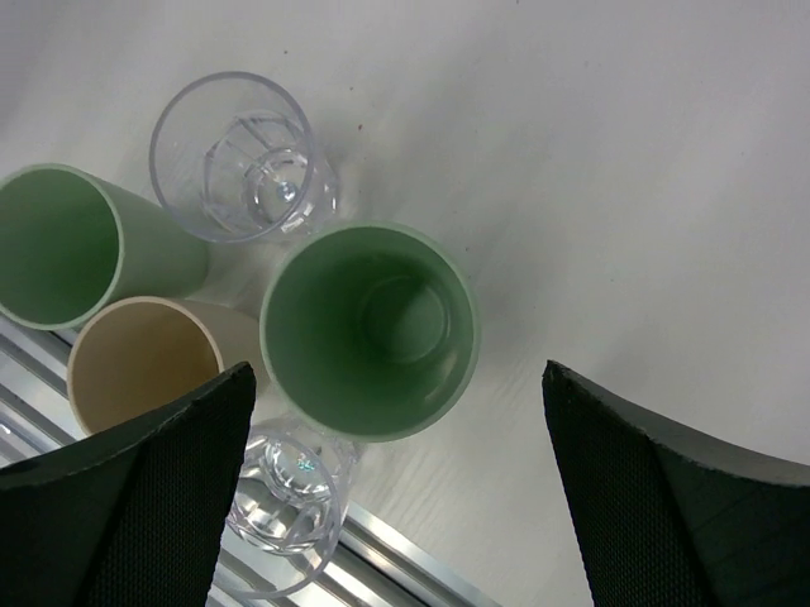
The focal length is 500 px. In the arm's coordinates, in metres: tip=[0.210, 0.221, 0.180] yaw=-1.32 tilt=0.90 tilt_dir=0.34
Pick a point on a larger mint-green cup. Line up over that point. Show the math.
Larger mint-green cup: at (370, 316)
Going straight down, the gripper lands at: (426, 344)
Offset right in the picture ≈ -0.037 m
Offset up in the picture ≈ 0.018 m
Picture right, in the arm's axes = (cos(yaw), sin(yaw)) = (cos(-1.32), sin(-1.32)) = (0.248, -0.969)
Picture up, in the arm's axes = (-sin(yaw), cos(yaw)) = (0.969, 0.248)
Move = offset right × picture right + offset up × picture up = -0.037 × (0.248, -0.969) + 0.018 × (0.969, 0.248) = (0.008, 0.040) m
Target = tip + move = (0.210, 0.221) + (0.008, 0.040) = (0.218, 0.261) m
Length of the move = √(0.008² + 0.040²) = 0.041 m
Lined up before the move (within 0.02 m)? 0.041 ≥ 0.02, so no
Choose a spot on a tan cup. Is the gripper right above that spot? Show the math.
Tan cup: at (147, 350)
Going straight down, the gripper lands at: (426, 344)
Offset right in the picture ≈ -0.152 m
Offset up in the picture ≈ -0.001 m
Picture right, in the arm's axes = (cos(yaw), sin(yaw)) = (cos(-1.32), sin(-1.32)) = (0.248, -0.969)
Picture up, in the arm's axes = (-sin(yaw), cos(yaw)) = (0.969, 0.248)
Move = offset right × picture right + offset up × picture up = -0.152 × (0.248, -0.969) + (-0.001) × (0.969, 0.248) = (-0.039, 0.147) m
Target = tip + move = (0.210, 0.221) + (-0.039, 0.147) = (0.171, 0.368) m
Length of the move = √((-0.039)² + 0.147²) = 0.152 m
Lined up (within 0.02 m)? 0.152 ≥ 0.02, so no
